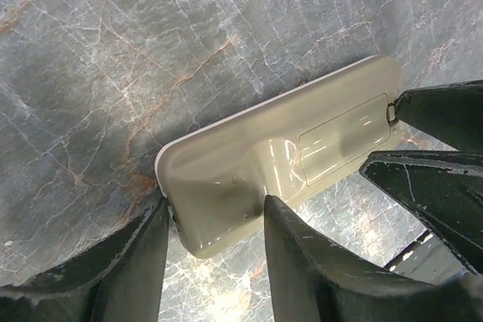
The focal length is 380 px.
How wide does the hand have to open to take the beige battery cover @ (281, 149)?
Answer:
4.6 cm
